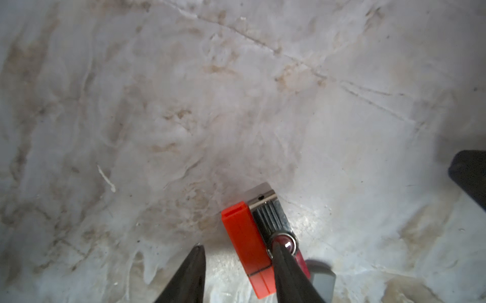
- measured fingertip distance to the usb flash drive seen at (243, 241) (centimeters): 0.5
